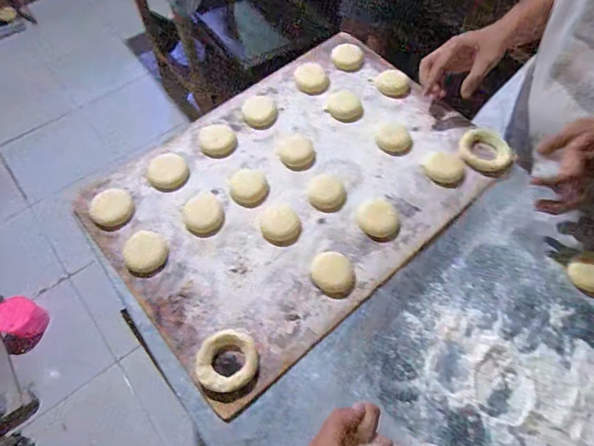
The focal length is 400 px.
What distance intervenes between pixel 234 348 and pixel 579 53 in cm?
68.0

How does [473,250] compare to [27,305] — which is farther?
[27,305]

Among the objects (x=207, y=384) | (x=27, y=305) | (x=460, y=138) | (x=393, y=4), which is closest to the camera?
(x=207, y=384)

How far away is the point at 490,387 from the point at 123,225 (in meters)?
0.548

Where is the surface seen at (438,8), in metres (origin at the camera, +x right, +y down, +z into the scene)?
(0.539, -0.817, 1.531)

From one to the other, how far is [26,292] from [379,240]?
1.365 metres

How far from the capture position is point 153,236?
590mm

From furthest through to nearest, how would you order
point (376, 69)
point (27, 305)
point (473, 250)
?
point (27, 305), point (376, 69), point (473, 250)

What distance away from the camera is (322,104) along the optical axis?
0.722 metres

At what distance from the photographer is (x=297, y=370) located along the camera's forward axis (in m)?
0.507

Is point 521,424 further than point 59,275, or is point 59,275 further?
point 59,275

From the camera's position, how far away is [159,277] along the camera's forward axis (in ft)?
1.841

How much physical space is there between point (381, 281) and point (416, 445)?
0.202m

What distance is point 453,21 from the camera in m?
1.533

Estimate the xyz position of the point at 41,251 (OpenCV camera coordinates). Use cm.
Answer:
(-93.2, 10.3, 146.5)

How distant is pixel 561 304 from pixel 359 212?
30.3cm

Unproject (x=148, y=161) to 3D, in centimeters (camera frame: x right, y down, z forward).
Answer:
(-24.6, -10.2, 66.5)

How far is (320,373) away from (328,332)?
0.170 ft

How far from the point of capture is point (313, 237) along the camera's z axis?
0.590m

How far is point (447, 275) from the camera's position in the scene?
1.897 feet

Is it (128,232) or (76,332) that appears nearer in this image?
(128,232)

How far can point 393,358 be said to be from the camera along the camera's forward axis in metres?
0.517

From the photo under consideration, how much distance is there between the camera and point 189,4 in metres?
1.476
